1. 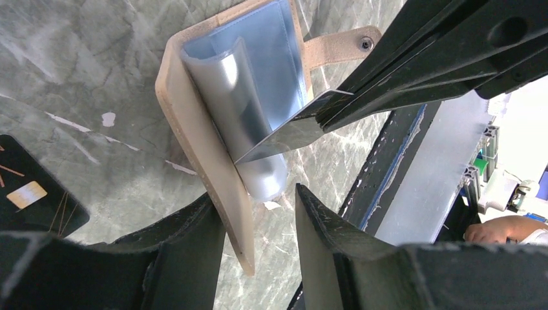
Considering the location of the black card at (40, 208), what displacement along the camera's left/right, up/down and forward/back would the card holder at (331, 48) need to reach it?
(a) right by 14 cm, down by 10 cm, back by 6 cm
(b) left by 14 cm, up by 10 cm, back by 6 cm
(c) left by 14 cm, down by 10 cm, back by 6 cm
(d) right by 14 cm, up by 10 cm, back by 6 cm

c

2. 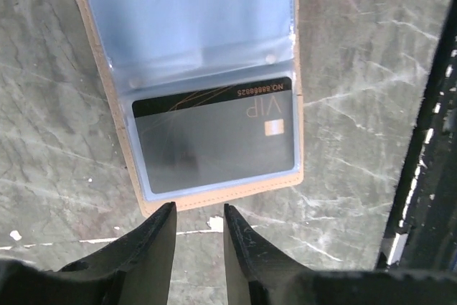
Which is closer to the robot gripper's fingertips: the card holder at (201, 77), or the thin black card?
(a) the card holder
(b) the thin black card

b

